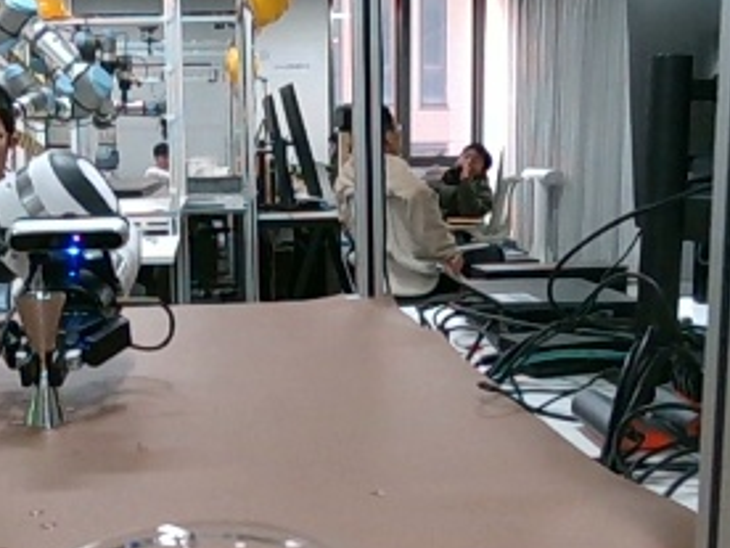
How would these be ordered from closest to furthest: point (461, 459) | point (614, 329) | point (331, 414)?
point (461, 459), point (331, 414), point (614, 329)

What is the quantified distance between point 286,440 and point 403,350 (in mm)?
396

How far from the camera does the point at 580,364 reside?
44.65 inches

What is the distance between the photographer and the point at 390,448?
0.816 m

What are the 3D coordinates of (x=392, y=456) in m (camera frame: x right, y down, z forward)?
(0.021, 0.144, 0.799)

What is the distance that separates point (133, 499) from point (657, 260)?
59.0cm

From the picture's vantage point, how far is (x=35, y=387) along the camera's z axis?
888mm

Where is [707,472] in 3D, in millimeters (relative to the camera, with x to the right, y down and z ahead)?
(166, 97, 506)

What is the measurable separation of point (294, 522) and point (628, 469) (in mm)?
273

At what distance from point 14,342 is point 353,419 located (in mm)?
313

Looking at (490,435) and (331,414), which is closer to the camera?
(490,435)

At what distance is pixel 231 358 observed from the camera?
3.917 ft

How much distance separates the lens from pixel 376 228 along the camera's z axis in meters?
1.618

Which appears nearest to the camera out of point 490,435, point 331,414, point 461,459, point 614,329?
point 461,459

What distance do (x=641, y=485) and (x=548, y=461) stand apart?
0.282ft

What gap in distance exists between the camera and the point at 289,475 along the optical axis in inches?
29.62

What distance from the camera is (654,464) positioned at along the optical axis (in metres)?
0.792

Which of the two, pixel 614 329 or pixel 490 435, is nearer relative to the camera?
pixel 490 435

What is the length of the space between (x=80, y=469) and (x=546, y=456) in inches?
14.11

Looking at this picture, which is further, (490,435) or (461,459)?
(490,435)

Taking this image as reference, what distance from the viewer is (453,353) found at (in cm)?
120.2

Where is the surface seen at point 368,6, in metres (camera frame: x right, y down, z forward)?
(0.003, -0.398, 1.567)

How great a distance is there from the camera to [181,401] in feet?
3.230
